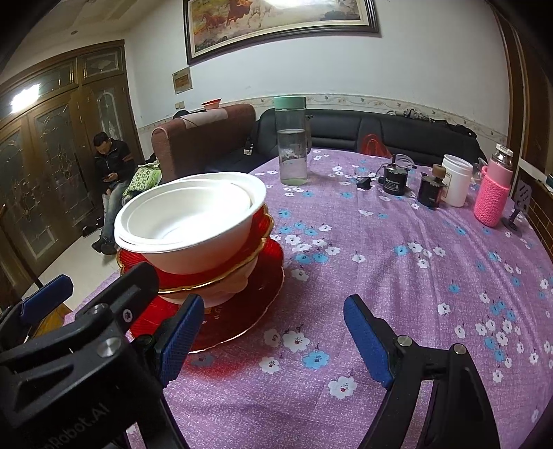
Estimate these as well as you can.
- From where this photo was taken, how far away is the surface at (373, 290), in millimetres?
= 229
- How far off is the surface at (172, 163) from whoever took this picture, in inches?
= 46.6
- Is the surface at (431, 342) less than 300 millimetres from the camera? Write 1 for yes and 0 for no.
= 1
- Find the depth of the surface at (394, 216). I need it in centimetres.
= 35.1
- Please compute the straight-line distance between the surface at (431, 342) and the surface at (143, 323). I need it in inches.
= 12.4
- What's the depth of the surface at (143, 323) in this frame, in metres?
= 0.180
